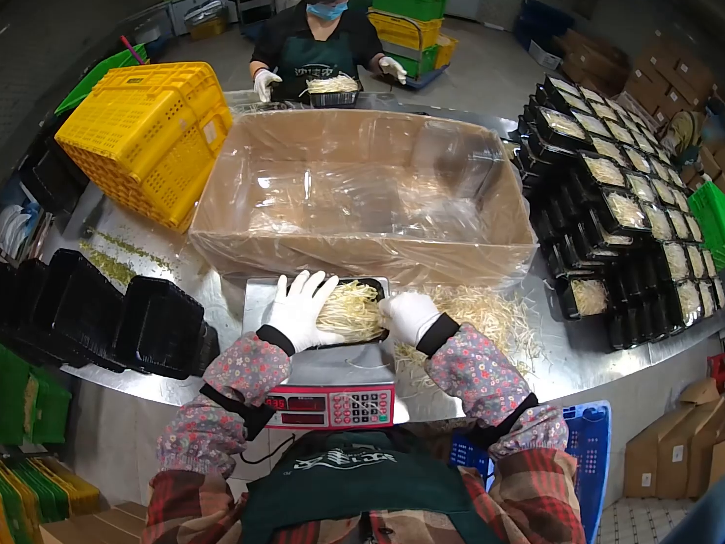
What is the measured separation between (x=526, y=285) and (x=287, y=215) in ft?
2.251

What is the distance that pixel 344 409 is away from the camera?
55.0cm

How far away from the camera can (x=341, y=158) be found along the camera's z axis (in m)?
0.878

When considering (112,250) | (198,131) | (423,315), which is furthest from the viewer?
(112,250)

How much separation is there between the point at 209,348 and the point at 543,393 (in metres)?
0.833

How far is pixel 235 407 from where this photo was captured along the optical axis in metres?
0.345

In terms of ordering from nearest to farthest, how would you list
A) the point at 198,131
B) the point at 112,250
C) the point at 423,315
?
the point at 423,315, the point at 198,131, the point at 112,250

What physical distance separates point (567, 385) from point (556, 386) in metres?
0.043

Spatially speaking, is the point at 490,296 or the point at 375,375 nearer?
the point at 375,375

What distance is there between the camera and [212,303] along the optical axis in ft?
2.242

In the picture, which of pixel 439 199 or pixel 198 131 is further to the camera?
pixel 439 199

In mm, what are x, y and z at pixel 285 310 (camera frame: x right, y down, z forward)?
(-125, 64, 480)

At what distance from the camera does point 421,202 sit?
0.828 metres

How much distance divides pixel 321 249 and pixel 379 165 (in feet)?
1.463

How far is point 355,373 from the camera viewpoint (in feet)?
1.744

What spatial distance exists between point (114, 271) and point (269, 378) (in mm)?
699

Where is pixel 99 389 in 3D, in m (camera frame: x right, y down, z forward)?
(-1.402, 0.648, 1.062)

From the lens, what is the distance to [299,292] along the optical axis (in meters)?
0.513

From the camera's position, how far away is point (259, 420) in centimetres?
39.9

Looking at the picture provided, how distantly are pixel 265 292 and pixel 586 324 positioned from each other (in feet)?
2.841

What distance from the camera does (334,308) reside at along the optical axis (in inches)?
19.93

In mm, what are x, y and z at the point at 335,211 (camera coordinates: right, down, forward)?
(-72, -162, 801)

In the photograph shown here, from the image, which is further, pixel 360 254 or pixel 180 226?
pixel 180 226
